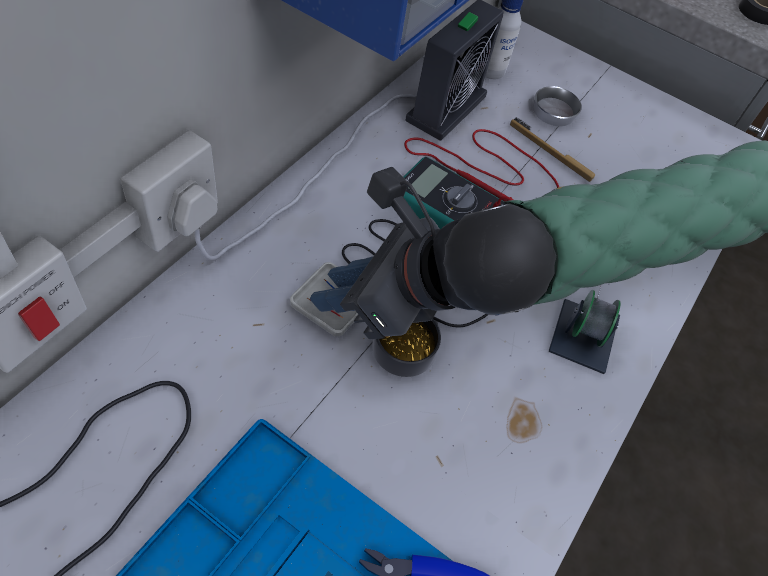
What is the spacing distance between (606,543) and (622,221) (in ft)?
3.499

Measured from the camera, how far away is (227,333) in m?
0.702

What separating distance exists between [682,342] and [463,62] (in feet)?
3.777

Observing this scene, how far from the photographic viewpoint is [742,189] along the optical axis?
0.561 metres

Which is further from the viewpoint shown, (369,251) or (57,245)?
(369,251)

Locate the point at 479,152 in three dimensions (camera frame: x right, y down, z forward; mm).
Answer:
(128, -181, 905)

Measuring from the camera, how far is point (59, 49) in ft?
1.558

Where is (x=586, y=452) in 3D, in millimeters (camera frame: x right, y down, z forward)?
(202, 164, 674)

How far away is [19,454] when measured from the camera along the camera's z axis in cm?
60.6

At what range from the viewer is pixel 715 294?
5.905 feet

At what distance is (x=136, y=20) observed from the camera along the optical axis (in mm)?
519

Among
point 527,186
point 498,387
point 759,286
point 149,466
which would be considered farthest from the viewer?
point 759,286

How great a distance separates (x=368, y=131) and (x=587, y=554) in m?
0.979

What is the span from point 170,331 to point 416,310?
26.9 cm

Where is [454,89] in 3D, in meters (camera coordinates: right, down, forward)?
(0.095, -0.268, 0.913)

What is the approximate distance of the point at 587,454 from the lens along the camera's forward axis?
67.3cm

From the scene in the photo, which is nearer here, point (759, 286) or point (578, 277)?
point (578, 277)

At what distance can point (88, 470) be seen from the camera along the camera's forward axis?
60.6 centimetres

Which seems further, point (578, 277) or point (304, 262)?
point (304, 262)

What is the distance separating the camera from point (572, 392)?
712mm

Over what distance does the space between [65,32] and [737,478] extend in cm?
156.1

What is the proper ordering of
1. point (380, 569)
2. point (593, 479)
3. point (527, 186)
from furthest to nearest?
point (527, 186)
point (593, 479)
point (380, 569)

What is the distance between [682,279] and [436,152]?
34.6 centimetres
